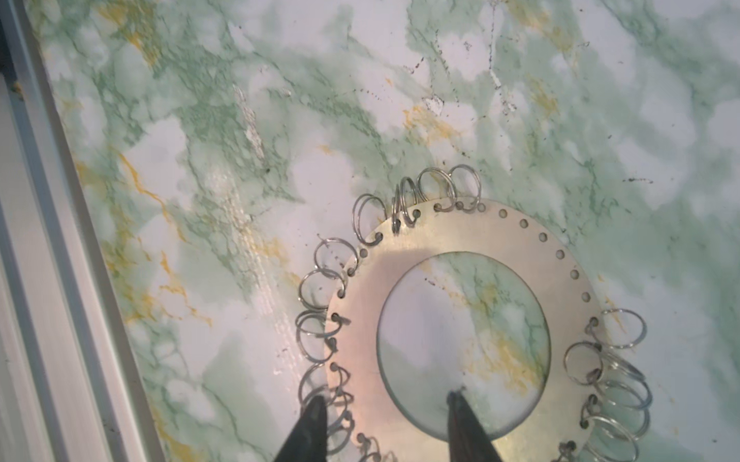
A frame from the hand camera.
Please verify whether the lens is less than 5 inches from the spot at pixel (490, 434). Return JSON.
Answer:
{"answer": false}
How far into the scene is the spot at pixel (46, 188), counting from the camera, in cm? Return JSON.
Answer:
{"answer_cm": 20.0}
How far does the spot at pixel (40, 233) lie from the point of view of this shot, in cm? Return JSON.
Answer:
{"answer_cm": 19.8}
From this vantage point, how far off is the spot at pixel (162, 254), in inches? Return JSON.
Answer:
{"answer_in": 7.6}
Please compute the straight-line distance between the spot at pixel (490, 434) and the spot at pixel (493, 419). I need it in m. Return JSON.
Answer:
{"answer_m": 0.007}
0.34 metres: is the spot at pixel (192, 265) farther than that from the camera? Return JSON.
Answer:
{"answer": false}
